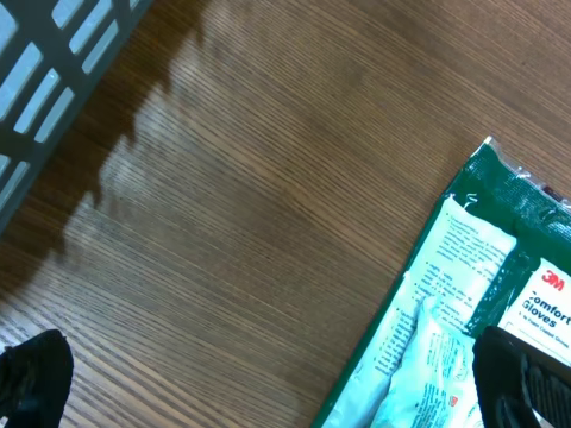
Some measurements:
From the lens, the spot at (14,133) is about 135 millimetres away.
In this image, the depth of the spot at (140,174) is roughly 216 millimetres.
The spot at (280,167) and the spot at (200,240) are 64 millimetres apart.
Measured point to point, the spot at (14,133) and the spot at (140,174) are 83 millimetres apart.
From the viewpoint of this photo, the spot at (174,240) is 218 millimetres away.
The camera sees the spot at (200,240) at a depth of 221 millimetres.
